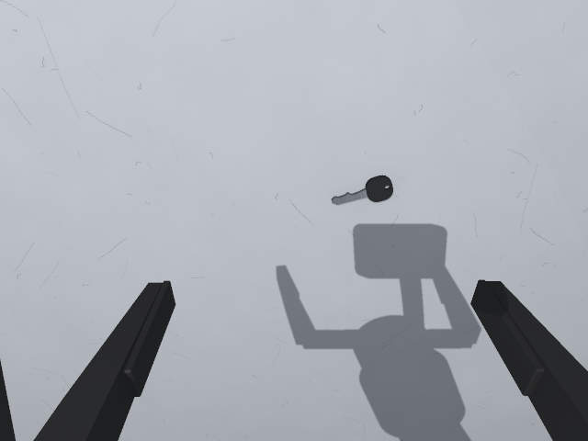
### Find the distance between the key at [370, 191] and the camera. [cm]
roughly 25.6 cm

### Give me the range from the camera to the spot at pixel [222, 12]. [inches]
roughly 8.0 in

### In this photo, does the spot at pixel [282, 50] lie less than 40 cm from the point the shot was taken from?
yes

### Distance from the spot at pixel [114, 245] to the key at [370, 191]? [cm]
roughly 19.7 cm

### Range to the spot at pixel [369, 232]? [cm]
roughly 27.8 cm

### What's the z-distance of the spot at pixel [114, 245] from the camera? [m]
roughly 0.282 m

